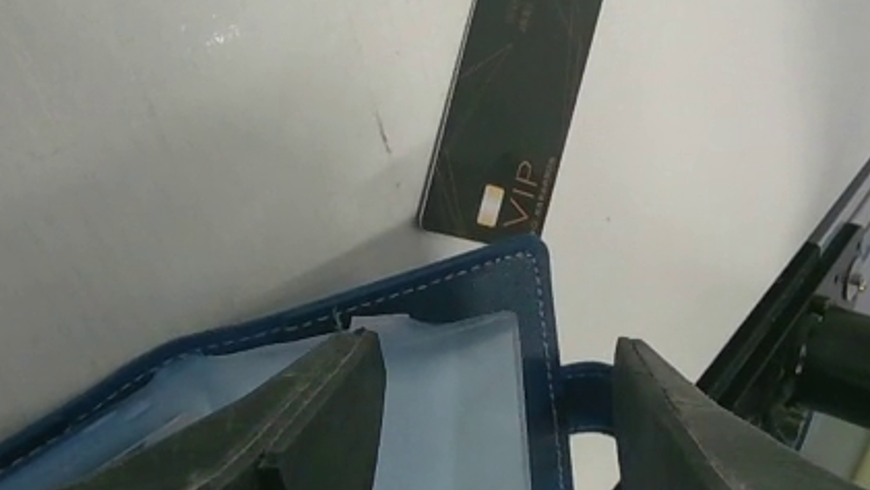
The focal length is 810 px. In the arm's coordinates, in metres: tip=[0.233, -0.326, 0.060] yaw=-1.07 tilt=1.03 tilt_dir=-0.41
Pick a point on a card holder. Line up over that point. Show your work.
Card holder: at (503, 276)
Where the gripper would land: (435, 325)
Offset right in the picture ≈ 0.023 m
Offset up in the picture ≈ 0.002 m
Picture right, in the arm's axes = (cos(yaw), sin(yaw)) = (cos(-1.07), sin(-1.07)) = (0.480, -0.877)
Picture up, in the arm's axes = (-sin(yaw), cos(yaw)) = (0.877, 0.480)
Move = offset right × picture right + offset up × picture up = 0.023 × (0.480, -0.877) + 0.002 × (0.877, 0.480) = (0.013, -0.019) m
Target = tip + move = (0.233, -0.326) + (0.013, -0.019) = (0.246, -0.345) m
Length of the move = √(0.013² + (-0.019)²) = 0.023 m
Lined up before moving (within 0.02 m)? 0.023 ≥ 0.02, so no
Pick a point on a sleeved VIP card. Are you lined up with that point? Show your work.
Sleeved VIP card: at (525, 44)
Where the gripper would land: (435, 325)
Offset right in the picture ≈ 0.074 m
Offset up in the picture ≈ 0.046 m
Picture right, in the arm's axes = (cos(yaw), sin(yaw)) = (cos(-1.07), sin(-1.07)) = (0.480, -0.877)
Picture up, in the arm's axes = (-sin(yaw), cos(yaw)) = (0.877, 0.480)
Move = offset right × picture right + offset up × picture up = 0.074 × (0.480, -0.877) + 0.046 × (0.877, 0.480) = (0.076, -0.043) m
Target = tip + move = (0.233, -0.326) + (0.076, -0.043) = (0.309, -0.369) m
Length of the move = √(0.076² + (-0.043)²) = 0.087 m
Lined up (within 0.02 m)? 0.087 ≥ 0.02, so no
